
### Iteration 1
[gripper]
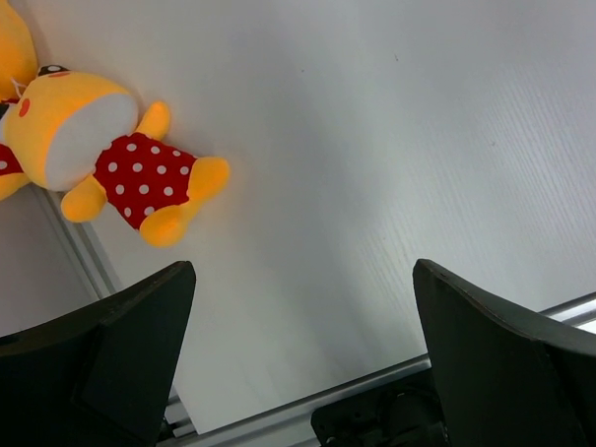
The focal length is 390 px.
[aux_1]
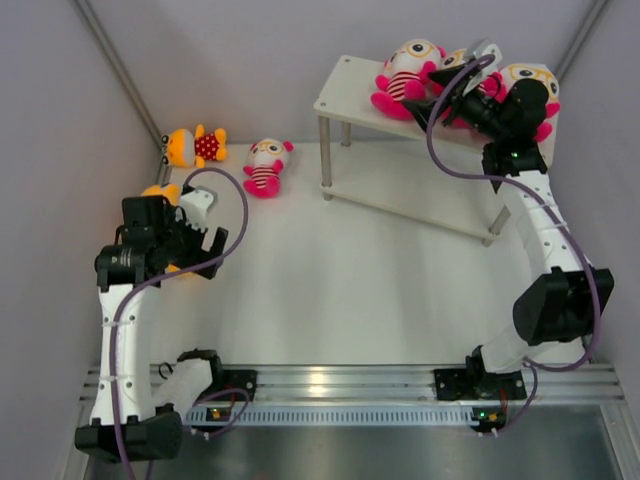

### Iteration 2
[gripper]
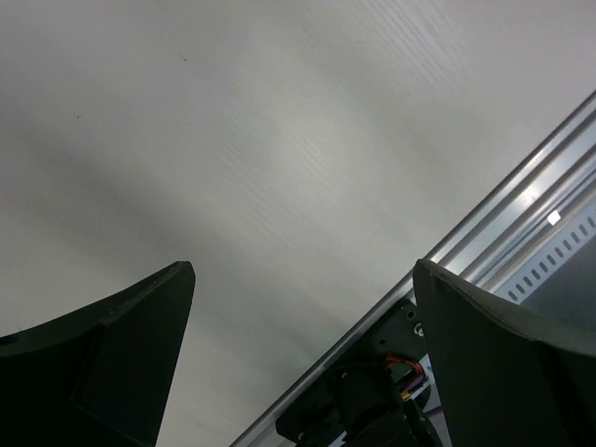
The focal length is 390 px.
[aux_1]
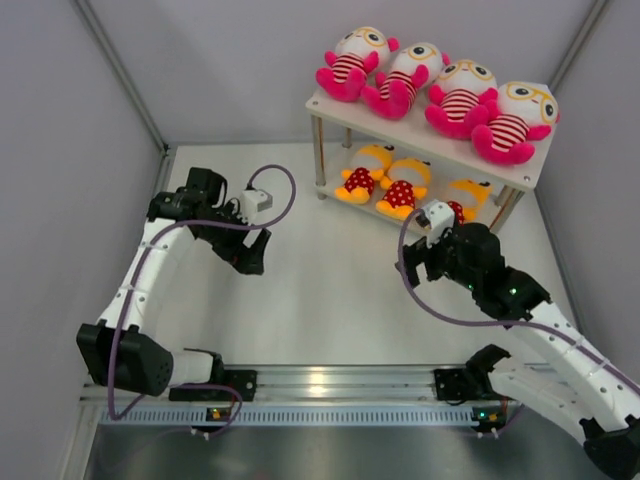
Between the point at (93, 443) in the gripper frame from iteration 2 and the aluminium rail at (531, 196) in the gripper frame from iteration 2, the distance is 0.406 metres.
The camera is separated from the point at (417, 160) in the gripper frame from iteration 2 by 0.334 metres.
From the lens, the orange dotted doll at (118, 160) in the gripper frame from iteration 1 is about 0.325 metres away.
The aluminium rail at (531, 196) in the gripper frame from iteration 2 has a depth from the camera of 0.373 metres.
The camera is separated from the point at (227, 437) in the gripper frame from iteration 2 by 0.407 metres.
